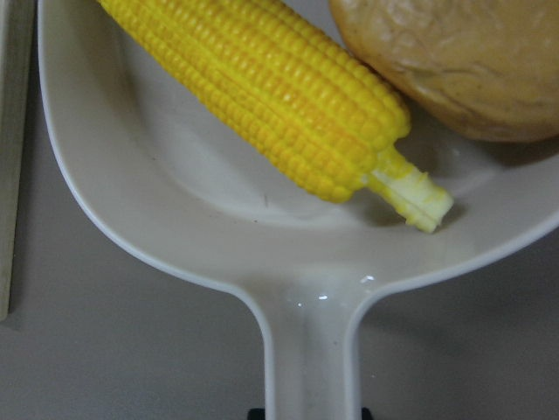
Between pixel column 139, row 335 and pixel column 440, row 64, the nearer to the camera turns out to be pixel column 440, row 64.
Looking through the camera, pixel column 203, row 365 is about 21.9 centimeters away.
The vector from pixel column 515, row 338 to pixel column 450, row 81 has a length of 12.0 centimeters.
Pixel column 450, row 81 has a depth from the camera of 12.1 centimeters.
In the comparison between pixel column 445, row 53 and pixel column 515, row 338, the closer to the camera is pixel column 445, row 53.
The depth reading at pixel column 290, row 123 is 14.2 centimeters.
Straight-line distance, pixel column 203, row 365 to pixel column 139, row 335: 4.1 centimeters.
